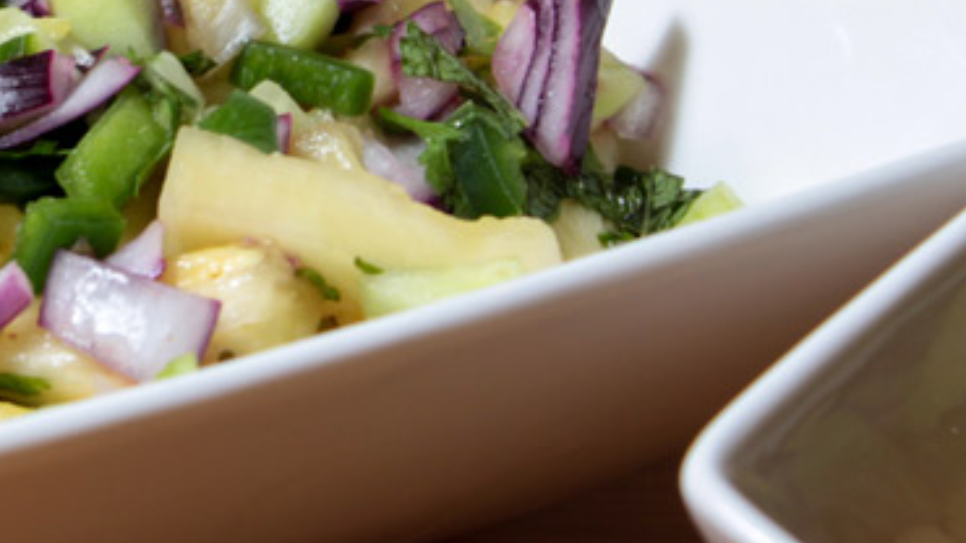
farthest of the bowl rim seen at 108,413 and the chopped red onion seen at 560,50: the chopped red onion
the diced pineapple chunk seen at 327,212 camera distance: 438 millimeters
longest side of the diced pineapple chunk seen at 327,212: 46 millimeters
